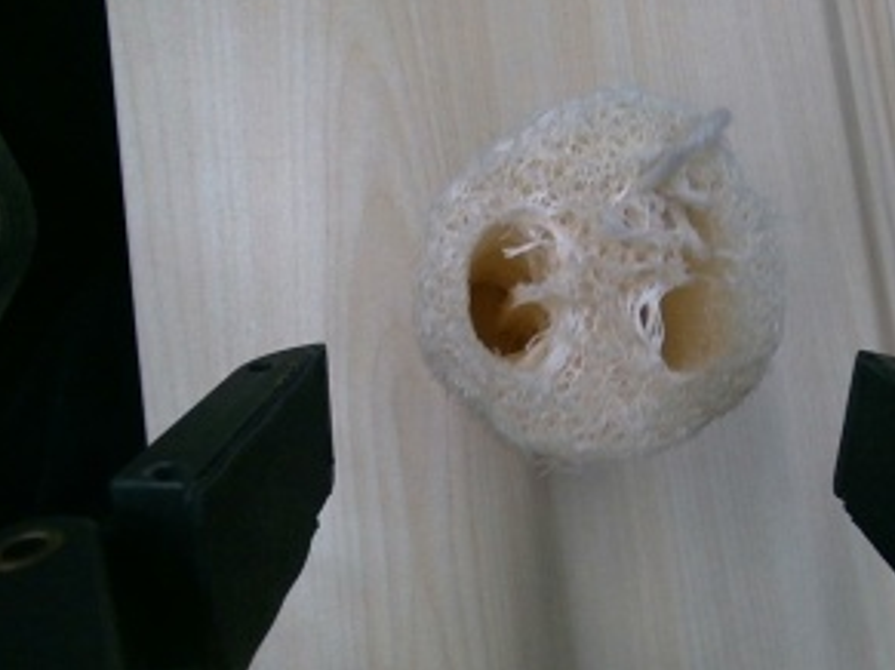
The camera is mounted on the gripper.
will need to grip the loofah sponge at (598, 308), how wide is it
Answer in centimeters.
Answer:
Roughly 6.1 cm.
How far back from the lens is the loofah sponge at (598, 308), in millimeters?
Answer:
Roughly 110 mm.
